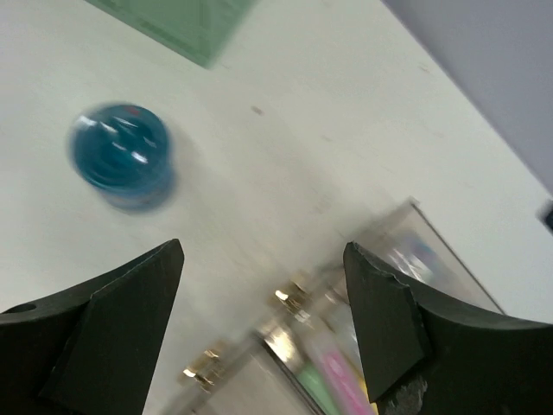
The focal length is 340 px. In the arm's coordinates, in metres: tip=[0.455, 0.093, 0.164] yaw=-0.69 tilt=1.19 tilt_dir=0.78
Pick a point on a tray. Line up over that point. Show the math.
Tray: pixel (346, 380)
Going straight down, the gripper lands at: (227, 279)
Offset right in the image ≈ 0.092 m
Offset up in the image ≈ -0.077 m
Image right, in the arm's axes = (cos(yaw), sin(yaw)) = (cos(-0.69), sin(-0.69)) = (0.771, -0.637)
Image up, in the arm's axes = (-sin(yaw), cos(yaw)) = (0.637, 0.771)
Move = offset right * image right + offset up * image up = 0.092 * (0.771, -0.637) + (-0.077) * (0.637, 0.771) = (0.022, -0.118) m
Target = tip + move = (0.455, 0.093) + (0.022, -0.118) = (0.477, -0.025) m
Length of the move = sqrt(0.022^2 + (-0.118)^2) = 0.120 m
Lined up before moving (within 0.02 m)? 0.120 >= 0.02, so no
